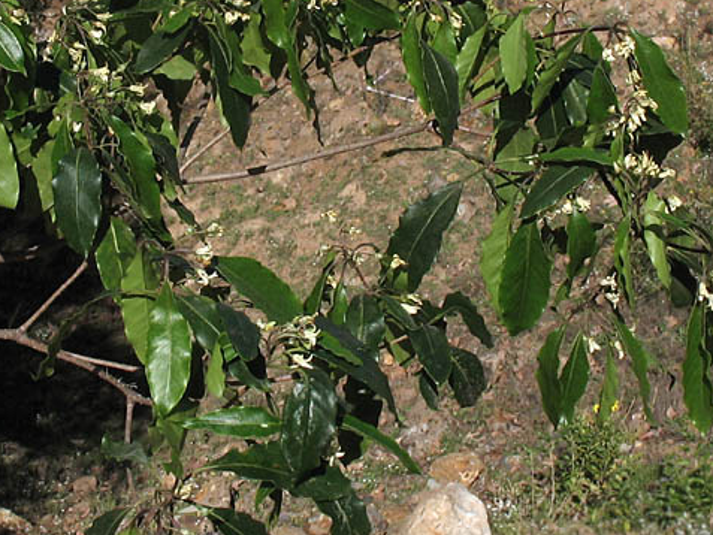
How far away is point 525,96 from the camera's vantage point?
1.84 metres

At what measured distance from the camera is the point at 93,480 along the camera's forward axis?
221 inches

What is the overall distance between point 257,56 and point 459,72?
369 mm

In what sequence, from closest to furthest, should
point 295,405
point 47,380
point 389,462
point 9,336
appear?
point 295,405, point 9,336, point 389,462, point 47,380

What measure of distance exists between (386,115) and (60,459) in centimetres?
333

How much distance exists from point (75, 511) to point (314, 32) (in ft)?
12.9

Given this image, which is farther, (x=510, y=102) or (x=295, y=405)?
(x=510, y=102)

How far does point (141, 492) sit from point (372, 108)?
3.55 meters

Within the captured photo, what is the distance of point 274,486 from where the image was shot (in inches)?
55.3

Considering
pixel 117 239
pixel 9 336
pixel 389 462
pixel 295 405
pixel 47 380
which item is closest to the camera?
pixel 295 405

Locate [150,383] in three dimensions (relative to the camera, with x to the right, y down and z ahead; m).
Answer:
(-0.25, 0.14, 1.31)

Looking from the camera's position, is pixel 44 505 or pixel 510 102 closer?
pixel 510 102

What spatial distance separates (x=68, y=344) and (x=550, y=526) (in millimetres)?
3507

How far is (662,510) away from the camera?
4617mm

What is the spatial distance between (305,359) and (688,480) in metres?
3.57

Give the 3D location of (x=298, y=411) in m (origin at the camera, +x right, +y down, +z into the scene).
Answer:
(-0.07, 0.17, 1.29)

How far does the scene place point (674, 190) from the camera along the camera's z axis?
20.8ft

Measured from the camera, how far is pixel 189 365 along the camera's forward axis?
1322mm

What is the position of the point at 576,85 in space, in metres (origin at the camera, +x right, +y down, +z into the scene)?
(0.35, -0.29, 1.79)

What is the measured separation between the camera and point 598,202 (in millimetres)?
6574

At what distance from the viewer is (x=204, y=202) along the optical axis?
26.0 ft

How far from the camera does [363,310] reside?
175 centimetres
